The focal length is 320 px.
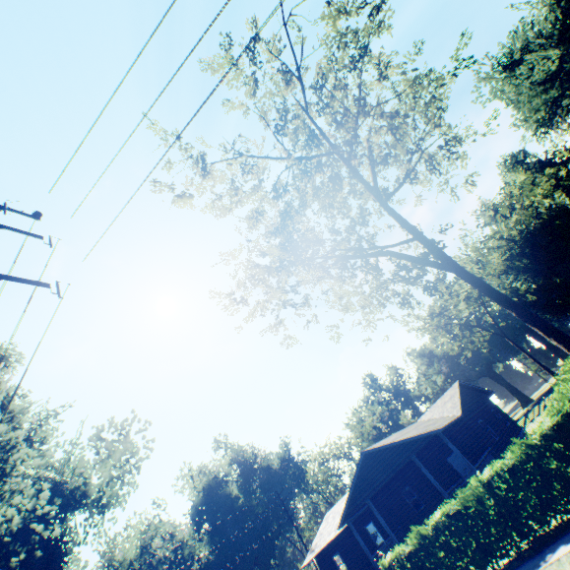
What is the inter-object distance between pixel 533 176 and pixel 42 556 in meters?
74.3

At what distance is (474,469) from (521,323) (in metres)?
68.5

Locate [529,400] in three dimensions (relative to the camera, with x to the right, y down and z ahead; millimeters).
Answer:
(56309, 26244, 74428)

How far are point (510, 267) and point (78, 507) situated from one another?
52132 mm

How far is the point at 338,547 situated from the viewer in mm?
29331

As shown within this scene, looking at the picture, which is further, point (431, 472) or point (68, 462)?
point (431, 472)

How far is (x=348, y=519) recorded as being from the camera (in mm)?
23768

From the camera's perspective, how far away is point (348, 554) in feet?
93.8

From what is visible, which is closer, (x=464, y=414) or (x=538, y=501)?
(x=538, y=501)

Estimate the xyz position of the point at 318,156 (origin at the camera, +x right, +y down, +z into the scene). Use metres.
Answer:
(1.75, -6.80, 16.21)

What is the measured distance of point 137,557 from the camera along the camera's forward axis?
65541 millimetres

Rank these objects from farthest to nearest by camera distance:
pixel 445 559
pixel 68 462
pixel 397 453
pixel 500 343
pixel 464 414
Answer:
pixel 500 343
pixel 464 414
pixel 397 453
pixel 68 462
pixel 445 559

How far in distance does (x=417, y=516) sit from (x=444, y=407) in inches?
333

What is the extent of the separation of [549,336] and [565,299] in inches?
1673

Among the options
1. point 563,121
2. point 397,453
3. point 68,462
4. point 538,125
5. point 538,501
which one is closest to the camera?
point 538,501

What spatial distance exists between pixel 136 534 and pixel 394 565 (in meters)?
76.1

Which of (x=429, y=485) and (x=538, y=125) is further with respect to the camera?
(x=538, y=125)

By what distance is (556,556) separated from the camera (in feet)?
29.5

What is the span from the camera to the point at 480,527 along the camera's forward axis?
11633mm

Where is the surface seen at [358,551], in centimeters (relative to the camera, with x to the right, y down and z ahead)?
(632, 2276, 2804)

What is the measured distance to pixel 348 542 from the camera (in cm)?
2871

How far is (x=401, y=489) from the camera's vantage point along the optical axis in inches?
1033

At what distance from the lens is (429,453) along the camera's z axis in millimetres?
25102
